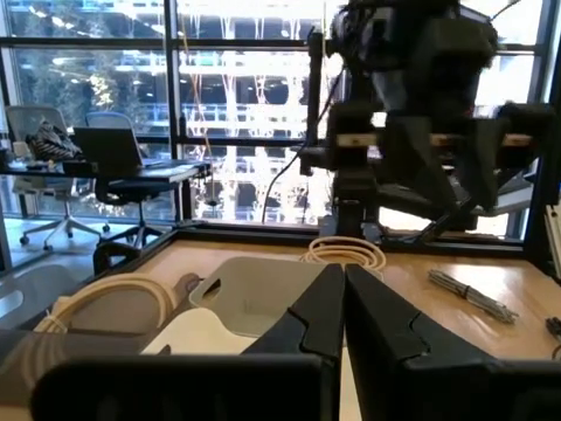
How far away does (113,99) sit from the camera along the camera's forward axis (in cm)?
352.3

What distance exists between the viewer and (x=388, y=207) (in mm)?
1031

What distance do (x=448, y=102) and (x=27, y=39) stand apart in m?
4.222

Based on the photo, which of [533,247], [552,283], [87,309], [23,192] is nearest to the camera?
[87,309]

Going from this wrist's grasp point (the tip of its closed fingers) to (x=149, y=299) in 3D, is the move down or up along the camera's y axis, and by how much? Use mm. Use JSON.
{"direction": "down", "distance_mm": 75}

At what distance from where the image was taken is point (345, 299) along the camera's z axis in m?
0.084

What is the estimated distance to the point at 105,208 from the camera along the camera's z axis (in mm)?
3561

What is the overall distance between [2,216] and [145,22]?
6.302 feet

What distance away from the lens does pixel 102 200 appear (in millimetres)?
2896

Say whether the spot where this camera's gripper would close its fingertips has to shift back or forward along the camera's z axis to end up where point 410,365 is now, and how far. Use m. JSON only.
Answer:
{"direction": "back", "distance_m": 0.054}

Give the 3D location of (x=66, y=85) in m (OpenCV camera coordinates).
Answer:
(-1.933, -1.125, 3.538)

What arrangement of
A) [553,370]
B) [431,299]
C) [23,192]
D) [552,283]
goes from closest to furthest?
1. [553,370]
2. [431,299]
3. [552,283]
4. [23,192]

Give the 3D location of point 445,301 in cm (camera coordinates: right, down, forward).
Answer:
(24.7, 13.5, 54.7)

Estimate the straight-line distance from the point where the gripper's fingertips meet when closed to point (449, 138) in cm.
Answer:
25.0

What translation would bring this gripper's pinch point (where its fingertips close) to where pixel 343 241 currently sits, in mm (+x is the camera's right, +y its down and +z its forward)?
(104, 40, 617)

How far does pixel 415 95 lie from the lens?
0.312 metres

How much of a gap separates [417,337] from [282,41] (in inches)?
136.25

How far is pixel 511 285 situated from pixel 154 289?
0.551m

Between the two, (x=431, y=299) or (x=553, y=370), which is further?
(x=431, y=299)

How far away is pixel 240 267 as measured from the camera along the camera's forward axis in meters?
0.500

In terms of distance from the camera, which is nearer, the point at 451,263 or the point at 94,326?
the point at 94,326

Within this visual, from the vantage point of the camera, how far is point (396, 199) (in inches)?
39.33

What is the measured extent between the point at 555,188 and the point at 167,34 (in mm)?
3377

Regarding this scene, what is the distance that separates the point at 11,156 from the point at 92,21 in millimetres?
1642

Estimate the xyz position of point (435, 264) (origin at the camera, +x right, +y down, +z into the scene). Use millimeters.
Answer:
(288, 101, 682)

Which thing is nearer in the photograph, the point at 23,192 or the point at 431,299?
the point at 431,299

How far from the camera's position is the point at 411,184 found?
0.963ft
